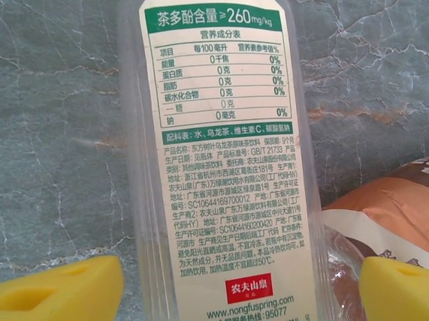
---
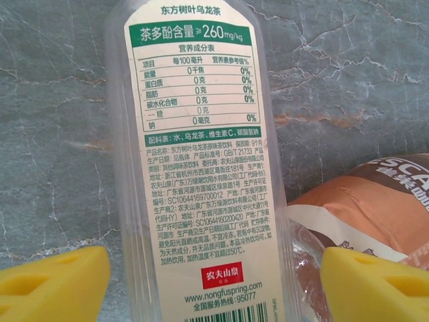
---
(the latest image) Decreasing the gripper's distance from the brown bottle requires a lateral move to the right.
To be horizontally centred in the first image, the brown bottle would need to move left.
